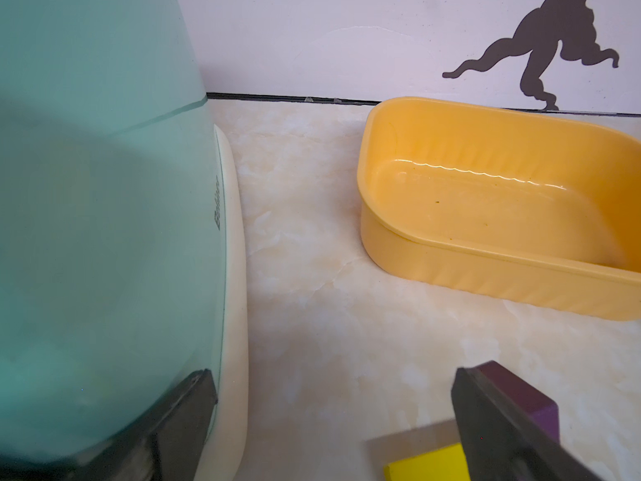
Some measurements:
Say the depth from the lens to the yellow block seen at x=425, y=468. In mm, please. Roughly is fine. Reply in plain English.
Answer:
Its depth is about 138 mm.
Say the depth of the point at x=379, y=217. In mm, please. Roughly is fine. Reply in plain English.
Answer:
Its depth is about 165 mm.
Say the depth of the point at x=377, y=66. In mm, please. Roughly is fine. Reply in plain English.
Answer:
Its depth is about 375 mm.
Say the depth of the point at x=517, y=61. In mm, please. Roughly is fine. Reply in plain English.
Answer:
Its depth is about 373 mm.
